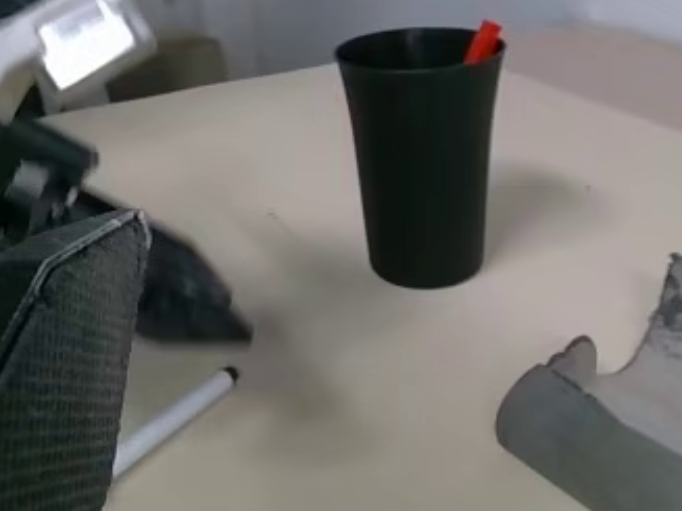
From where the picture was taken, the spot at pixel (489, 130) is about 40 centimeters away.
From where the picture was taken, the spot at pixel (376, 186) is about 39 centimeters away.
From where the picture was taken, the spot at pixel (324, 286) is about 42 centimeters away.
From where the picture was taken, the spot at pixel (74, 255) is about 8 centimeters away.
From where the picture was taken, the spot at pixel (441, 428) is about 32 centimeters away.
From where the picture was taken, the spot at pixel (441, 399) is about 33 centimeters away.
